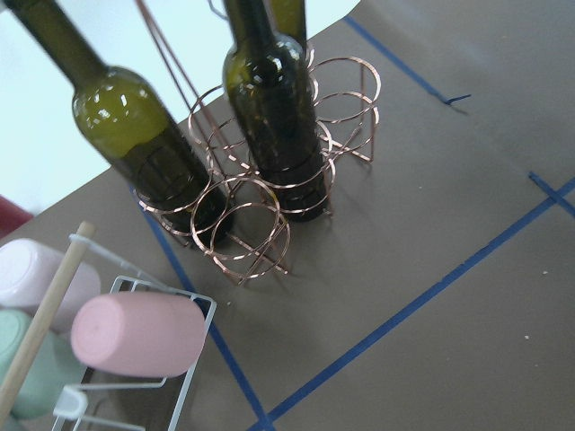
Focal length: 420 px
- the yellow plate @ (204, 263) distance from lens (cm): No yellow plate visible
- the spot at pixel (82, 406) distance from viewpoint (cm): 34
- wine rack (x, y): (278, 208)
